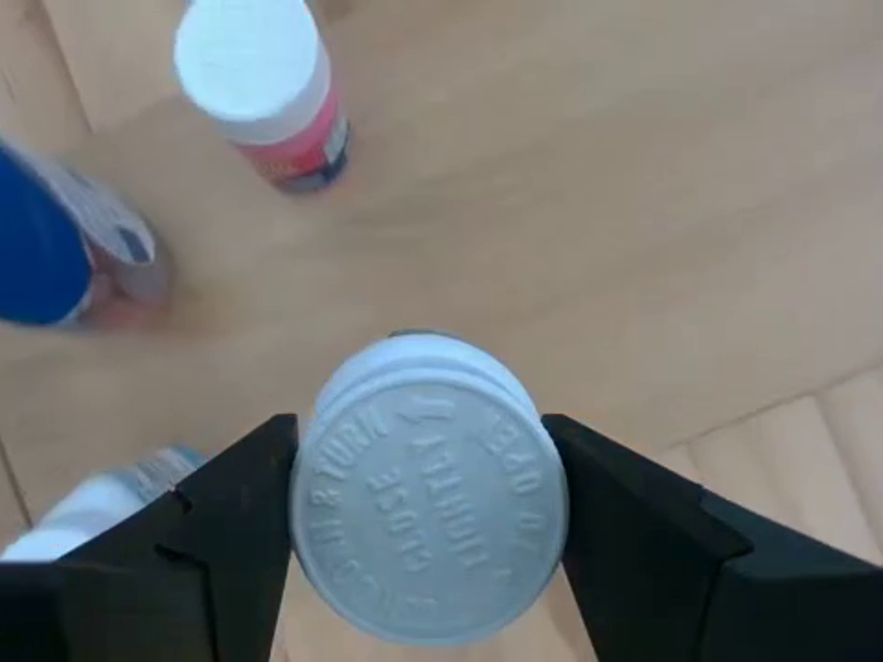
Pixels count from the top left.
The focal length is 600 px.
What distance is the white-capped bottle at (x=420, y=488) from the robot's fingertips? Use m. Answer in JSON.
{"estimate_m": 0.019}

